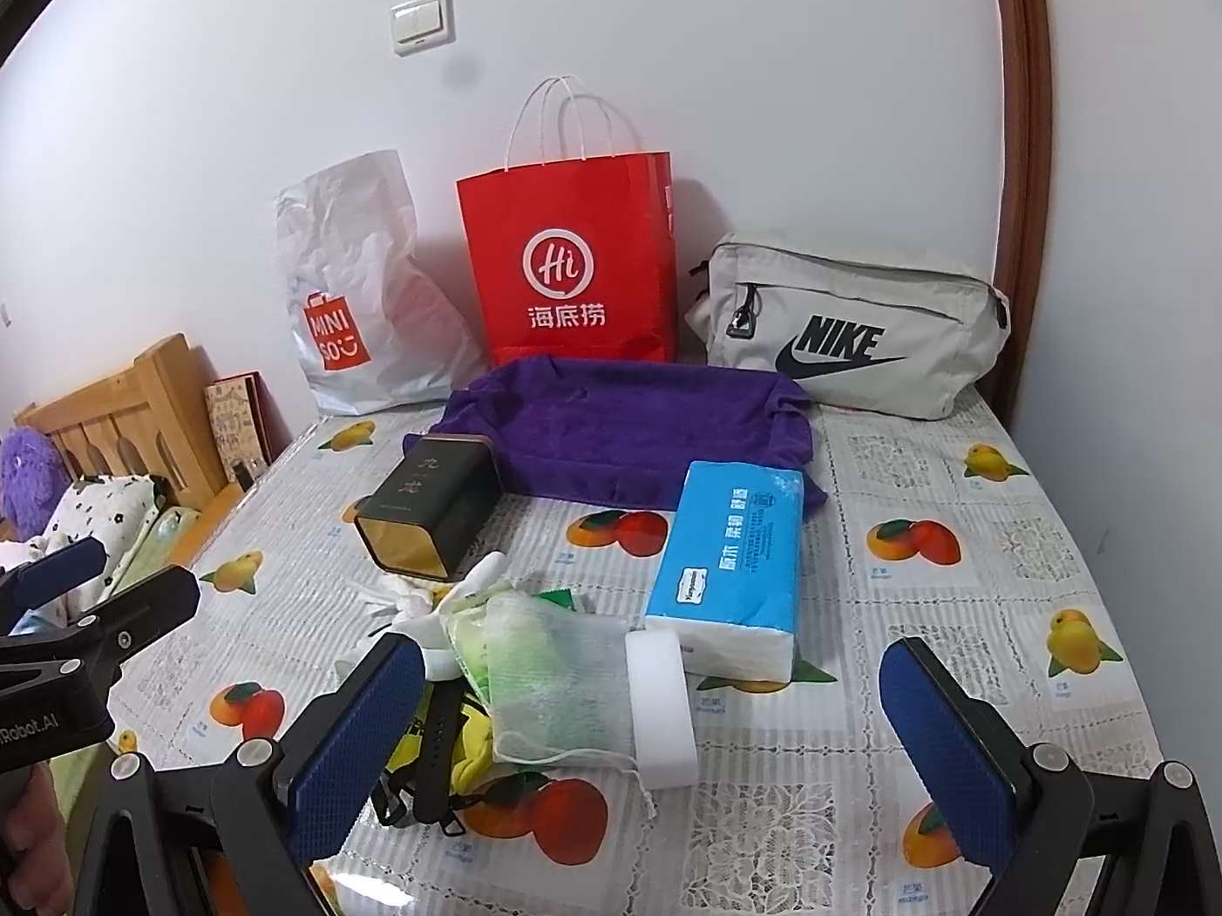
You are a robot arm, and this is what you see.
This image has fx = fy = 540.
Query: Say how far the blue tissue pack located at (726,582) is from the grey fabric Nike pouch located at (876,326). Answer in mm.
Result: 372
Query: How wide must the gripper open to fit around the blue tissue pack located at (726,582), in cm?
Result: 8.4
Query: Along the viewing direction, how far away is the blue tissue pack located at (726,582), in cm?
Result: 31.5
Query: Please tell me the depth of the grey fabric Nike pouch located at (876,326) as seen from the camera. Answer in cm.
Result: 52.9
